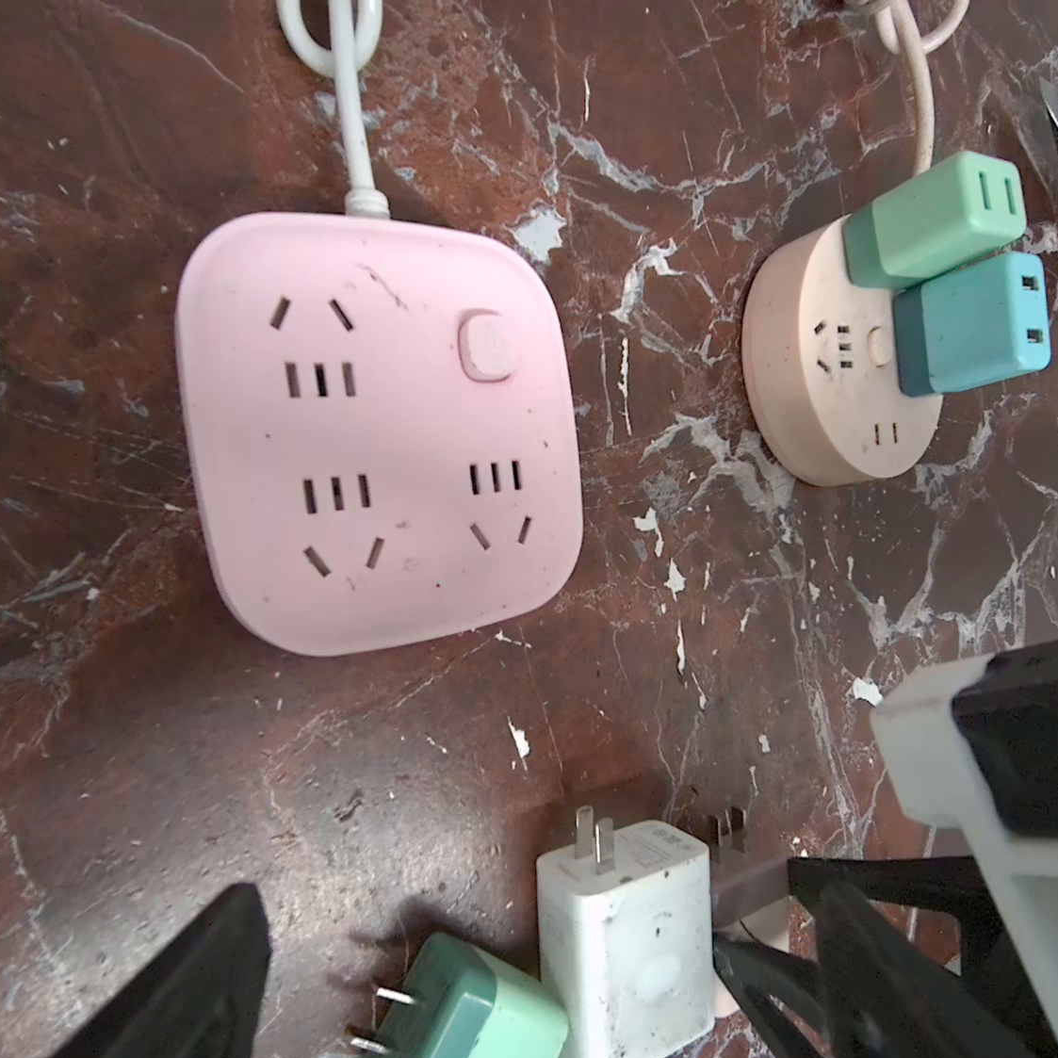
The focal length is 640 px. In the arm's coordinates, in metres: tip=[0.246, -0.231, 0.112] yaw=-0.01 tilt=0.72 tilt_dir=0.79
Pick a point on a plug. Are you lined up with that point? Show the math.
Plug: at (624, 888)
Spot straight below the gripper: (353, 764)
Error right in the image ≈ 0.073 m
Error up in the image ≈ -0.038 m
Image right, in the arm's axes = (cos(yaw), sin(yaw)) = (cos(-0.01), sin(-0.01)) = (1.000, -0.010)
Image up, in the arm's axes = (-sin(yaw), cos(yaw)) = (0.010, 1.000)
Move = error right · image right + error up · image up = 0.073 · (1.000, -0.010) + (-0.038) · (0.010, 1.000) = (0.073, -0.039) m
Goal = tip + move = (0.246, -0.231) + (0.073, -0.039) = (0.319, -0.270) m
Length of the move = √(0.073² + (-0.039)²) = 0.083 m
Lined up (within 0.02 m)? 0.083 ≥ 0.02, so no
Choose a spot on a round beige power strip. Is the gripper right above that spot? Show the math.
Round beige power strip: at (844, 430)
Spot straight below the gripper: (353, 764)
Error right in the image ≈ 0.180 m
Error up in the image ≈ 0.104 m
Image right, in the arm's axes = (cos(yaw), sin(yaw)) = (cos(-0.01), sin(-0.01)) = (1.000, -0.010)
Image up, in the arm's axes = (-sin(yaw), cos(yaw)) = (0.010, 1.000)
Move = error right · image right + error up · image up = 0.180 · (1.000, -0.010) + 0.104 · (0.010, 1.000) = (0.181, 0.102) m
Goal = tip + move = (0.246, -0.231) + (0.181, 0.102) = (0.427, -0.129) m
Length of the move = √(0.181² + 0.102²) = 0.208 m
Lined up (within 0.02 m)? 0.208 ≥ 0.02, so no
